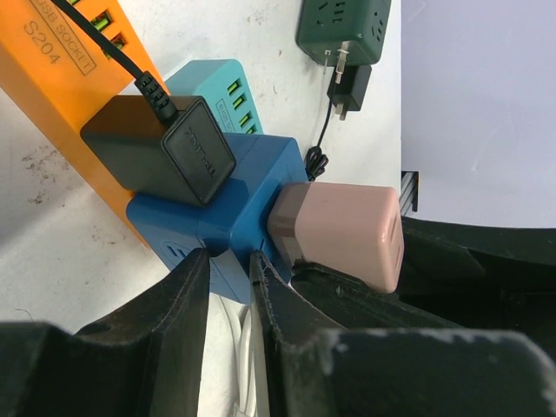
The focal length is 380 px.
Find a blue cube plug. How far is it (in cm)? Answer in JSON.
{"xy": [222, 226], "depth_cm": 13.4}
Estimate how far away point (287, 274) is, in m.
0.164
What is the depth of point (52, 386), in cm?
3.4
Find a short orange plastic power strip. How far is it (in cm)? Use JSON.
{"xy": [43, 61], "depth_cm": 13.2}
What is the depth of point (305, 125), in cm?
35.0
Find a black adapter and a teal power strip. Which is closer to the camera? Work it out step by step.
Black adapter: at (169, 162), depth ≈ 12.6 cm
Teal power strip: at (210, 78), depth ≈ 19.7 cm
Compare the depths: 12.6 < 19.7
Closer: black adapter
